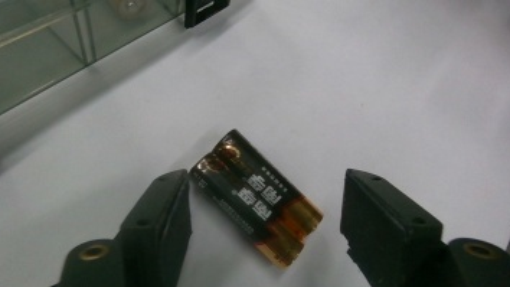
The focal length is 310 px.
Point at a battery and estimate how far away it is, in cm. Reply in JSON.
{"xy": [239, 179], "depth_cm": 11.6}
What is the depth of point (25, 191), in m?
0.106
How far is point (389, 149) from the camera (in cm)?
16.2
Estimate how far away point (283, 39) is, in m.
0.165
